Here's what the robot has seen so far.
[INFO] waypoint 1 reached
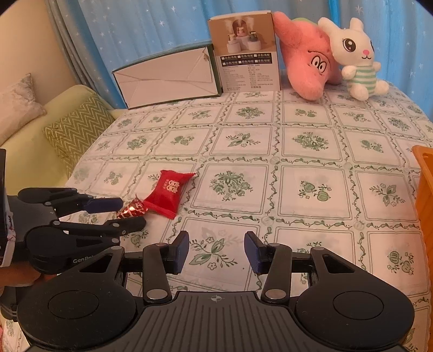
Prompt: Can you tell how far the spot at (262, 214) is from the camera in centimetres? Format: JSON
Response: {"answer_cm": 21.0}

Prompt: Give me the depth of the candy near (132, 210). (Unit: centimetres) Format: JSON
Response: {"answer_cm": 23.1}

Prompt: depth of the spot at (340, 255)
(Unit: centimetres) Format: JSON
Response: {"answer_cm": 15.8}

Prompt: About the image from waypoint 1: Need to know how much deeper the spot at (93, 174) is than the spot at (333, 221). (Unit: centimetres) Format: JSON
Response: {"answer_cm": 15.5}

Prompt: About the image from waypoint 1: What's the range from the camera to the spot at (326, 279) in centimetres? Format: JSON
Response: {"answer_cm": 6.0}

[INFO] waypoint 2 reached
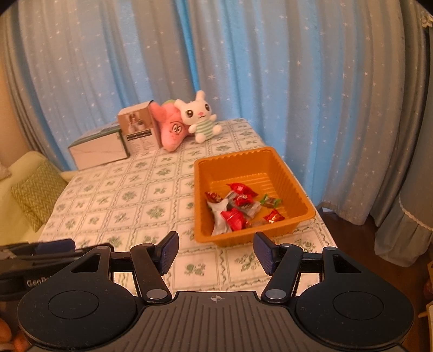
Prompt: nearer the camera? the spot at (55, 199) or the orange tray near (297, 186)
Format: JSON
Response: {"answer": "orange tray near (297, 186)"}

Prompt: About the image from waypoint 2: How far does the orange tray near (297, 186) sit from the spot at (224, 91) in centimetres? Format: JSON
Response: {"answer_cm": 64.3}

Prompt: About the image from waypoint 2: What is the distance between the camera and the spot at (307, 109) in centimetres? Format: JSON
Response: {"answer_cm": 83.4}

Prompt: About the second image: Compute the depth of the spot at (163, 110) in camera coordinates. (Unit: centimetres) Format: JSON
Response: {"answer_cm": 72.8}

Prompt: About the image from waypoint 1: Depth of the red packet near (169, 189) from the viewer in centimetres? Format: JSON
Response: {"answer_cm": 23.6}

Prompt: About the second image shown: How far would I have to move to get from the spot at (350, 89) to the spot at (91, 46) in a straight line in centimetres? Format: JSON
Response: {"answer_cm": 137.3}

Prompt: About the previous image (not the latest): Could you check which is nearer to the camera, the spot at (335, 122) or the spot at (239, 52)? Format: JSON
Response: {"answer": "spot at (335, 122)"}

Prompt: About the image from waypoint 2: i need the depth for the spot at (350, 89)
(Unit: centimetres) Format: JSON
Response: {"answer_cm": 75.2}

